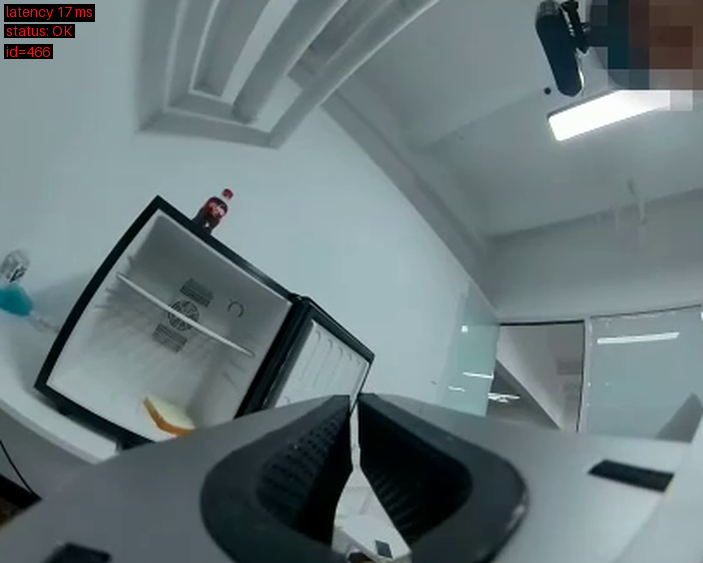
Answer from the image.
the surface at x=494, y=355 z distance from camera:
2.48 metres
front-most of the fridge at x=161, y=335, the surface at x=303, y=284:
the fridge at x=161, y=335
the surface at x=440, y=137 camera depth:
1.86 metres
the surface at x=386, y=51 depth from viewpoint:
1.38 metres
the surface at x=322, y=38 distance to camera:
1.34 metres
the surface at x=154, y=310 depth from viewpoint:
0.60 metres
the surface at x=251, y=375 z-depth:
0.57 metres
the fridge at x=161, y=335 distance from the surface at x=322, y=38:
1.95 metres
